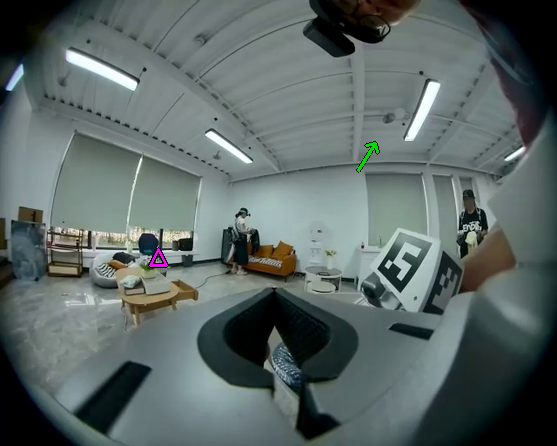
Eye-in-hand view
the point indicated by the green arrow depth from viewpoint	2.00 m
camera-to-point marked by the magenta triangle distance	2.00 m
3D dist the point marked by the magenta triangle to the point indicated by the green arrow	4.80 m
